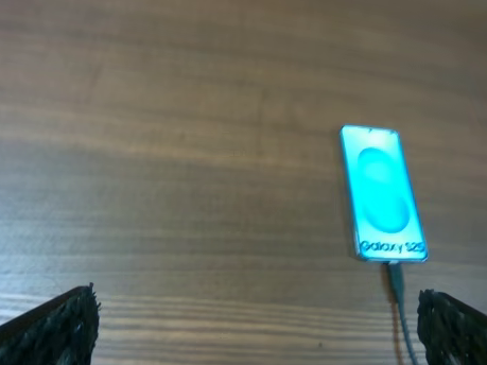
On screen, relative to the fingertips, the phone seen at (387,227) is higher.
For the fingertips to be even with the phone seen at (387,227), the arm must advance 8 inches.
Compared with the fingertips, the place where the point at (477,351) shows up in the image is lower.
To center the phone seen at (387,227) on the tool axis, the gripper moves 5 inches right and 4 inches down.
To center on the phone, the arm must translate right.
